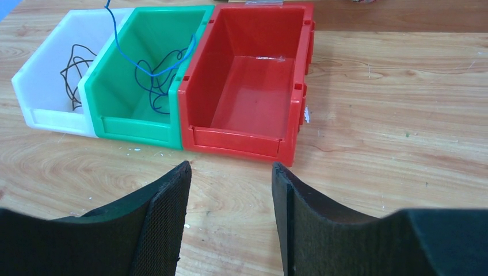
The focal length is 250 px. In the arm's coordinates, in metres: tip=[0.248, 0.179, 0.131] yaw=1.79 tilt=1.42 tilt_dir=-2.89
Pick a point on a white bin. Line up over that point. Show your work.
White bin: pixel (34, 118)
Where the gripper would land: (259, 217)
Offset right in the image ≈ -0.297 m
Offset up in the image ≈ 0.132 m
Image right, in the arm's axes = (cos(yaw), sin(yaw)) = (cos(1.79), sin(1.79)) = (-0.217, 0.976)
Image up, in the arm's axes = (-sin(yaw), cos(yaw)) = (-0.976, -0.217)
Move = offset right · image right + offset up · image up = -0.297 · (-0.217, 0.976) + 0.132 · (-0.976, -0.217) = (-0.064, -0.319) m
Goal = tip + move = (0.248, 0.179) + (-0.064, -0.319) = (0.184, -0.140) m
Distance to move = √((-0.064)² + (-0.319)²) = 0.325 m
Lined up to begin with (within 0.02 m)? 0.325 ≥ 0.02, so no
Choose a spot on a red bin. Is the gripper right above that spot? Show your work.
Red bin: pixel (241, 147)
Where the gripper would land: (259, 217)
Offset right in the image ≈ -0.011 m
Offset up in the image ≈ 0.062 m
Image right, in the arm's axes = (cos(yaw), sin(yaw)) = (cos(1.79), sin(1.79)) = (-0.217, 0.976)
Image up, in the arm's axes = (-sin(yaw), cos(yaw)) = (-0.976, -0.217)
Move = offset right · image right + offset up · image up = -0.011 · (-0.217, 0.976) + 0.062 · (-0.976, -0.217) = (-0.058, -0.024) m
Goal = tip + move = (0.248, 0.179) + (-0.058, -0.024) = (0.190, 0.155) m
Distance to move = √((-0.058)² + (-0.024)²) = 0.063 m
Lined up (within 0.02 m)? 0.063 ≥ 0.02, so no
